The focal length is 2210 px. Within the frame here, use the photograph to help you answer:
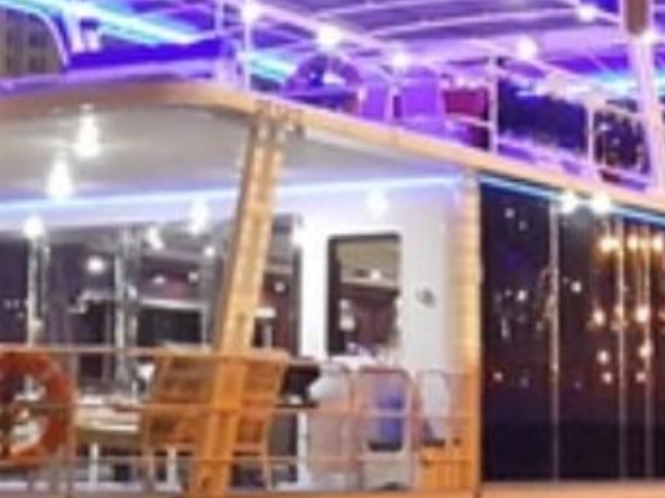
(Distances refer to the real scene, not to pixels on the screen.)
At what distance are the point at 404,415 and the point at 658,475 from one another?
4.24 metres

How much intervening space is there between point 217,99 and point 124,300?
4.96 meters

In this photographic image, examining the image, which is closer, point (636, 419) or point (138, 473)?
point (138, 473)

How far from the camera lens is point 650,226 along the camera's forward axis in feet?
58.4

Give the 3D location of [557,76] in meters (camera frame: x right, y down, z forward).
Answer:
(2.26, -1.74, 22.11)

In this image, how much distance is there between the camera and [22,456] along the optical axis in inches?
494

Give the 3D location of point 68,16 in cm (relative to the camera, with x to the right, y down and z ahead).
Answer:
(-219, -194, 1870)

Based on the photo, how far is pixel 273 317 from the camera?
55.7ft

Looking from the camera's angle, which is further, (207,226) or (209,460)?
(207,226)

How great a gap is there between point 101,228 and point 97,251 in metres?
0.25

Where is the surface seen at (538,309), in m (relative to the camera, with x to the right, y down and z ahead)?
(1.52, 0.45, 16.27)

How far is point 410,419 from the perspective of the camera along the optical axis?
47.1 feet

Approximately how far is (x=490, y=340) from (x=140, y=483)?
3.00 meters

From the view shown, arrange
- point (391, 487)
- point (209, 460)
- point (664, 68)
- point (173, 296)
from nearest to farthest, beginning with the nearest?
point (209, 460)
point (391, 487)
point (173, 296)
point (664, 68)

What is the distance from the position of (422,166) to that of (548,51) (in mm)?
7542

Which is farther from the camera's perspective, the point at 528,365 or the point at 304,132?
the point at 528,365

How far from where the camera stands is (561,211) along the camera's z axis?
16.5 m

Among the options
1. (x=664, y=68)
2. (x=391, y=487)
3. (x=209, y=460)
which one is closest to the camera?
(x=209, y=460)

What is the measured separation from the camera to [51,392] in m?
12.4

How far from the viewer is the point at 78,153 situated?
48.6ft

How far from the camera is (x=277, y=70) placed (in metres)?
20.9

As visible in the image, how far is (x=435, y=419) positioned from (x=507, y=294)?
1288mm

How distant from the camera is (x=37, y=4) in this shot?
18.9m
